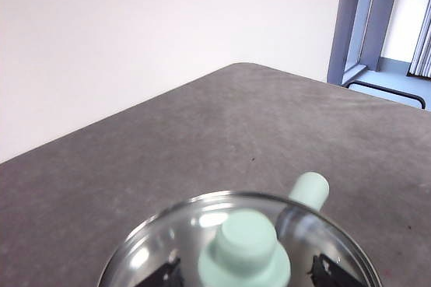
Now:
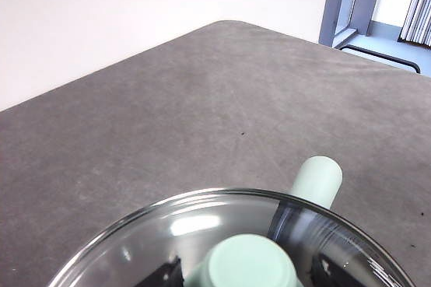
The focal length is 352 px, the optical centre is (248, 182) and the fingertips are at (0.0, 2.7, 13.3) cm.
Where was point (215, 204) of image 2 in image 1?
[227, 206]
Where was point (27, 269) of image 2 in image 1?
[74, 268]
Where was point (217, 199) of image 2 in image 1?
[229, 200]
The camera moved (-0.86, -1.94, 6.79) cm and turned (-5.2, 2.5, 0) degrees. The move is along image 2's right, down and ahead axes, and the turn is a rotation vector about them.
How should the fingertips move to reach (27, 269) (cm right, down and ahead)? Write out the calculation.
In image 1: (74, 268)
Lens distortion: small
With the camera's turn undone = (74, 268) rotated by (5.2, -2.5, 0) degrees = (58, 236)
Parallax in y = 236 − 269 = -33 px
Pixels from centre = 236 − 182 = 54 px
Depth = (focal length × move down − pixels from centre × move ahead) / parallax = (352 × (-1.94) − 54 × 6.79) / (-33) = (-682.88 − 366.66) / (-33) = -1049.54 / (-33) = 31.8 cm
Right of the camera ≈ -19.8 cm
Down from the camera ≈ 7.8 cm
Offset = (right, down, depth) − fingertips = (-19.8, 7.8, 31.8) − (0.0, 2.7, 13.3) = (-19.8, 5.1, 18.5) cm
Would the fingertips close on that exact spot? no
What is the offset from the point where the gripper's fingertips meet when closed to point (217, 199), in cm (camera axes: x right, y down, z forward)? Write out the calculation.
In image 1: (229, 200)
Lens distortion: small
With the camera's turn undone = (229, 200) rotated by (5.2, -2.5, 0) degrees = (214, 168)
Parallax in y = 168 − 199 = -31 px
Pixels from centre = 168 − 182 = -14 px
Depth = (focal length × move down − pixels from centre × move ahead) / parallax = (352 × (-1.94) − (-14) × 6.79) / (-31) = (-682.88 − (-95.06)) / (-31) = -587.82 / (-31) = 19.0 cm
Right of the camera = (x − centre x) × depth / focal length = (217 − 248) × 19.0 / 352 = -1.7 cm
Down from the camera = (y − centre y) × depth / focal length = (199 − 182) × 19.0 / 352 = 0.9 cm
Offset = (right, down, depth) − fingertips = (-1.7, 0.9, 19.0) − (0.0, 2.7, 13.3) = (-1.7, -1.8, 5.7) cm
Would the fingertips close on that exact spot? no
